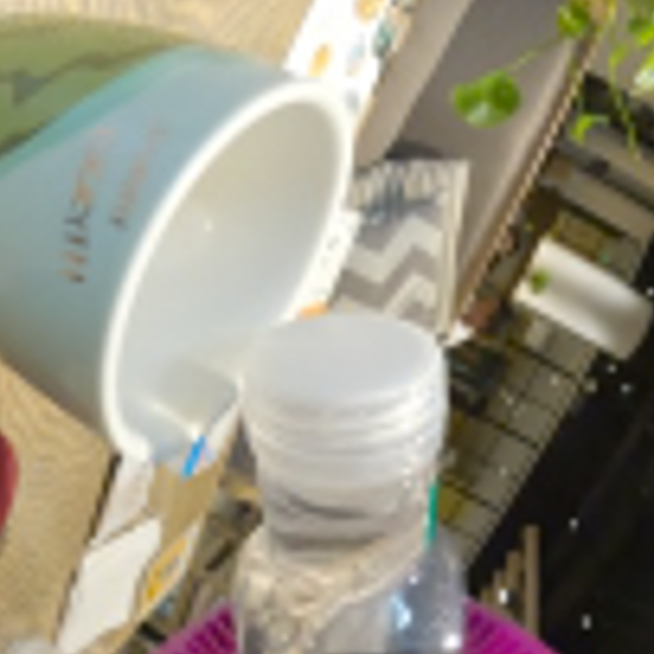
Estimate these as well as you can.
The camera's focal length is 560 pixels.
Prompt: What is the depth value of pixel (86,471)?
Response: roughly 0.3 meters

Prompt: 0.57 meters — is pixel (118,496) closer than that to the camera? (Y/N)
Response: Y

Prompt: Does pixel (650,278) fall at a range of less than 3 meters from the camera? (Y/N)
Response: N

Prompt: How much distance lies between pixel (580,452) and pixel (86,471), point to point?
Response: roughly 6.1 meters

